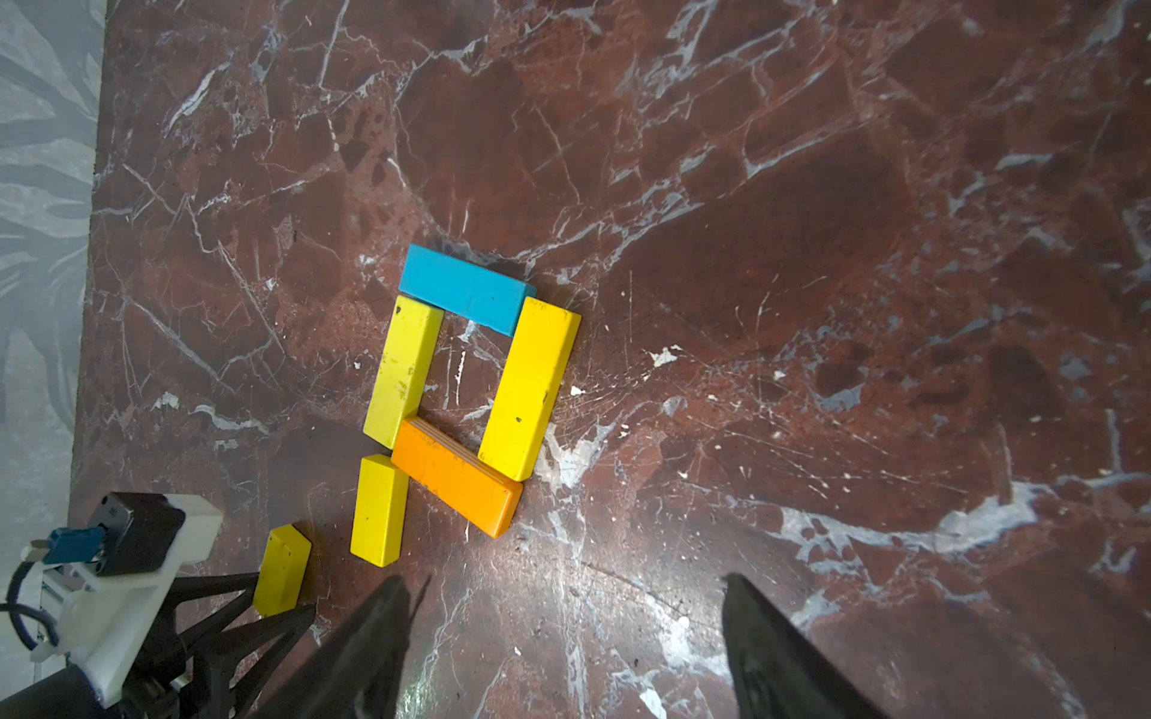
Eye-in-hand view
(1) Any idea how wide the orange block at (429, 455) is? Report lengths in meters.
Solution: 0.032 m
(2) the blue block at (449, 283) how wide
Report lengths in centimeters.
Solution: 2.9 cm
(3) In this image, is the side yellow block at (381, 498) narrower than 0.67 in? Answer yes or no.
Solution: no
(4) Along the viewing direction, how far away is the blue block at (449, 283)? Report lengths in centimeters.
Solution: 24.3 cm
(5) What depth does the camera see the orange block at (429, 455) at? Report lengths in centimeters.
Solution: 24.6 cm
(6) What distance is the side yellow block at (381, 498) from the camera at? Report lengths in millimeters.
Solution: 261 mm
